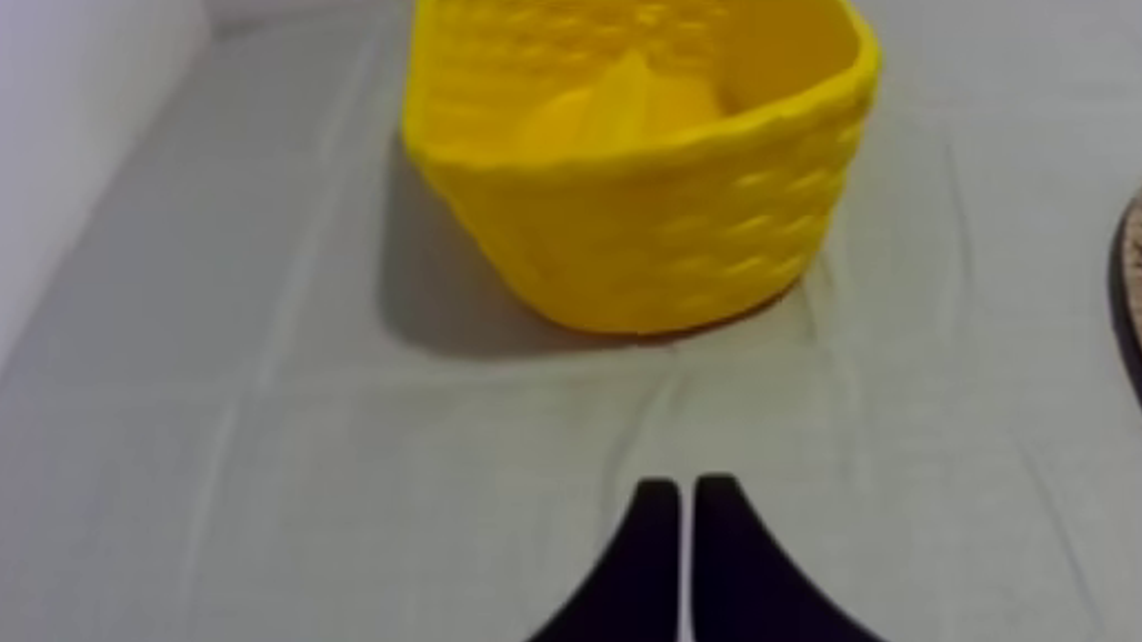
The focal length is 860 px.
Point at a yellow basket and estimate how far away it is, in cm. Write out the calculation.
Pixel: (645, 223)
Opposite edges: (403, 129), (860, 129)
Span in the image = 860 - 403 = 457 px
Physical span ~ 17.9 cm
Depth = focal length * physical span / span in the image = 860 * 17.9 / 457 = 33.7 cm
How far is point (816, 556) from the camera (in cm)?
30.9
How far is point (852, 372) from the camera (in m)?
0.37
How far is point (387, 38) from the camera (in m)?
0.63
